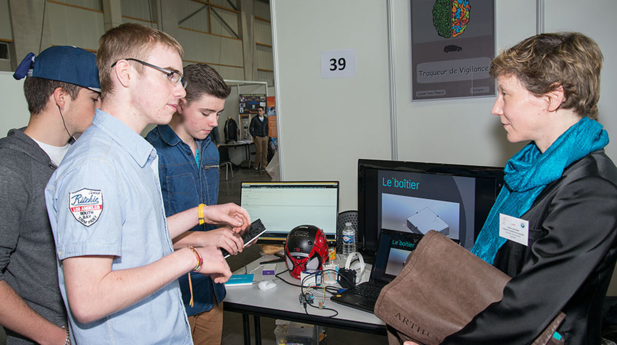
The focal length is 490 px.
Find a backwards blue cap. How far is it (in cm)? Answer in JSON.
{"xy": [62, 67], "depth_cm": 135.2}
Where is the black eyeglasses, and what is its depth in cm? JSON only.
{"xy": [168, 73], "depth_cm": 115.5}
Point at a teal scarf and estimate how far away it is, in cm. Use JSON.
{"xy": [536, 178], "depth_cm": 119.4}
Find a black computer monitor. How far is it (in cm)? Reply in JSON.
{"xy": [424, 200], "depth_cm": 180.6}
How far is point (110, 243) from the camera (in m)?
0.99
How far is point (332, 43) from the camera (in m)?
2.49
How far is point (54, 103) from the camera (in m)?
1.36
